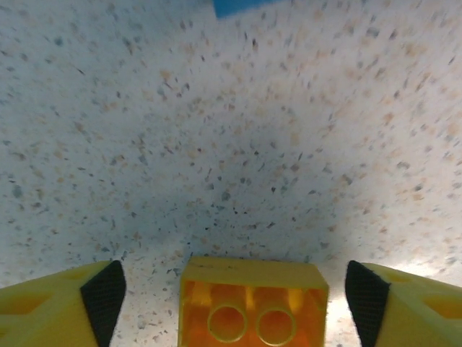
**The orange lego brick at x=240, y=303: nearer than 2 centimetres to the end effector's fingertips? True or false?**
True

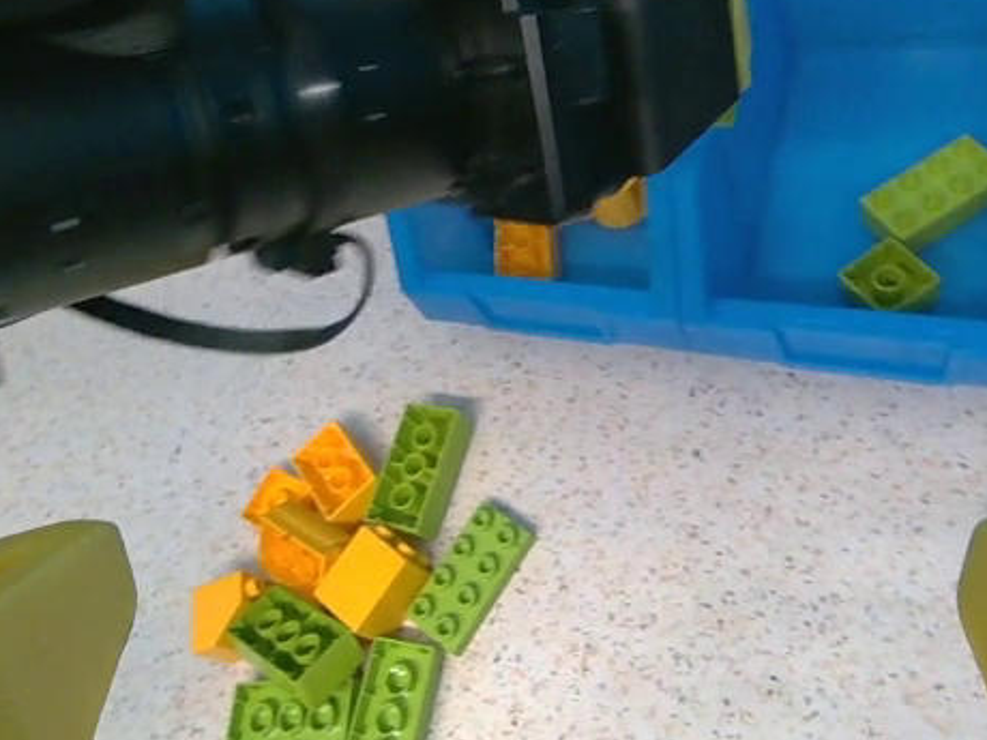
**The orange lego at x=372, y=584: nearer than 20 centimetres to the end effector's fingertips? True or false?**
False

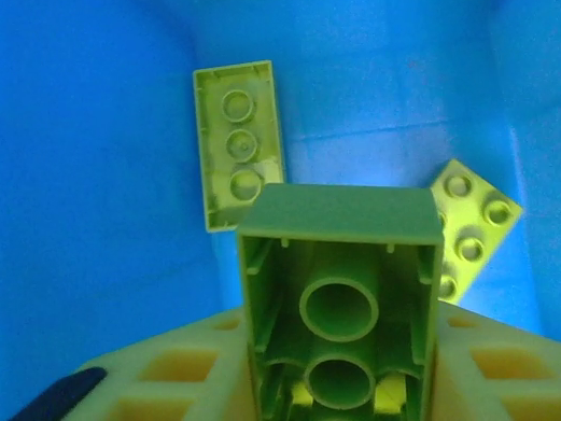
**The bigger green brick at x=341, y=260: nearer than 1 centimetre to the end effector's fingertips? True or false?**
False

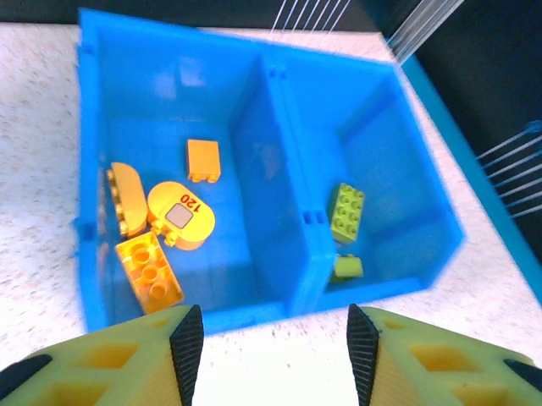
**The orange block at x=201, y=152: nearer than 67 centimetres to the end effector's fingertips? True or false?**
True

